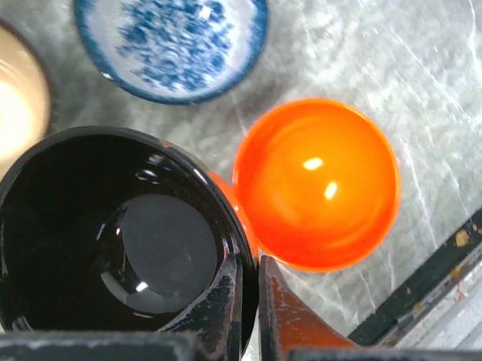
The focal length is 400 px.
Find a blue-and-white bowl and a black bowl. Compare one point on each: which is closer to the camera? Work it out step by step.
Blue-and-white bowl: at (175, 35), depth ≈ 28.7 cm
Black bowl: at (109, 229), depth ≈ 18.8 cm
Compare the depths: 18.8 < 28.7
Answer: black bowl
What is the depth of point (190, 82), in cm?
28.2
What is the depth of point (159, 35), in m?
0.28
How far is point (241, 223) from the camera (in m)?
0.14
